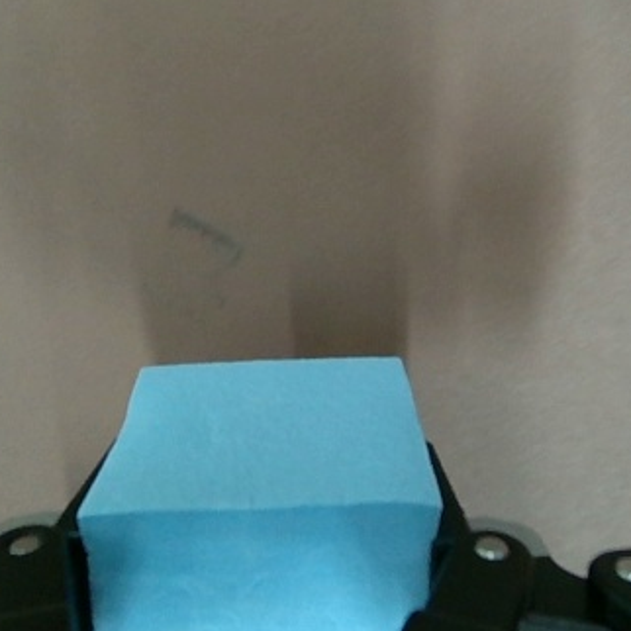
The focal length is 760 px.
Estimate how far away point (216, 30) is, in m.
0.18
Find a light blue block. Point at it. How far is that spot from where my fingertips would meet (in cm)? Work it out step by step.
Where the fingertips would meet: pixel (273, 505), depth ≈ 16.4 cm
Light blue block: pixel (261, 512), depth ≈ 11.7 cm
Ahead = object depth - fingertip depth = 11.7 - 16.4 = -4.7 cm
Right of the fingertips ≈ 0.1 cm
Down from the fingertips ≈ -1.7 cm
Total distance = sqrt(ahead^2 + right^2 + down^2) = sqrt((-4.7)^2 + 0.1^2 + (-1.7)^2) = 5.0 cm
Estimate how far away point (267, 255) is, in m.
0.18
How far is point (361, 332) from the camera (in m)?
0.18
